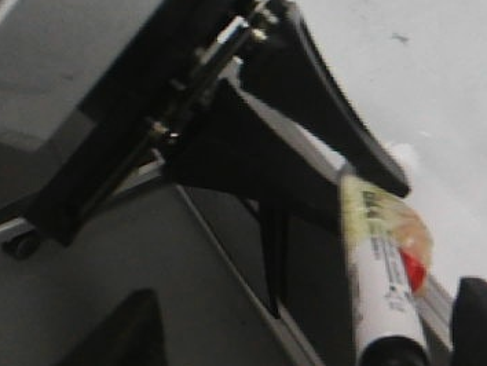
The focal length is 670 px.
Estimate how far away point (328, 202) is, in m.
0.22
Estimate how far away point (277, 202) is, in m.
0.21
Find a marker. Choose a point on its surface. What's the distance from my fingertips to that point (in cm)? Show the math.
Where the fingertips would meet: pixel (313, 333), depth: about 11.7 cm
Marker: pixel (391, 343), depth: about 14.4 cm
Forward = object depth - fingertip depth = 14.4 - 11.7 = 2.7 cm
Right of the fingertips: about 1.7 cm
Down from the fingertips: about 0.9 cm
Total distance = sqrt(forward^2 + right^2 + down^2) = sqrt(2.7^2 + 1.7^2 + 0.9^2) = 3.3 cm
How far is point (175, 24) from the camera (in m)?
0.18
